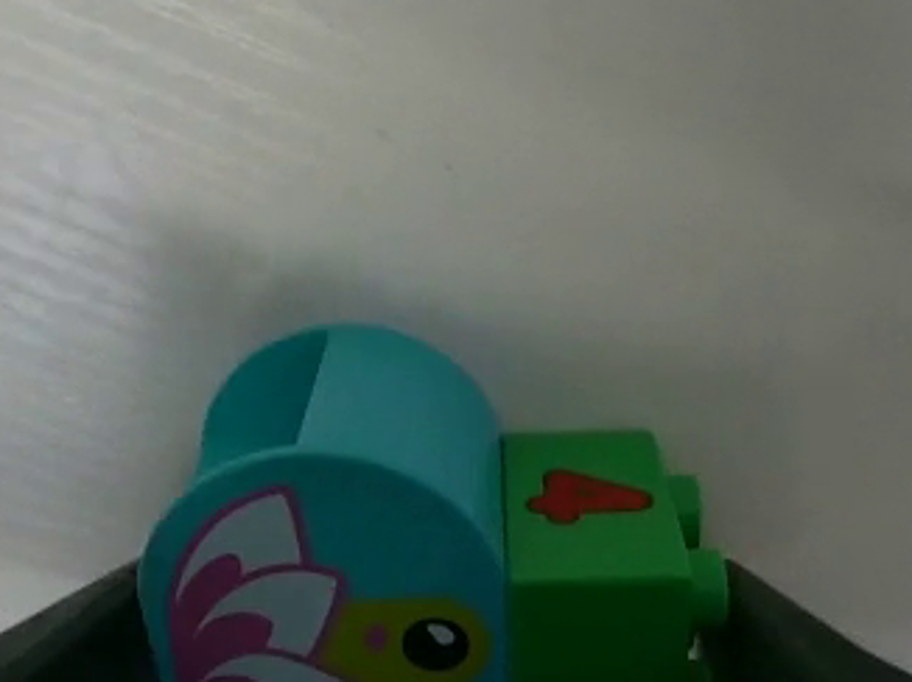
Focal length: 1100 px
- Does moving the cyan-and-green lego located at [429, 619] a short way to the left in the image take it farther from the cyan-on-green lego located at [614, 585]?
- yes
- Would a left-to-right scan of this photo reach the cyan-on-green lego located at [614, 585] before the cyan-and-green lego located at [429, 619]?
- no
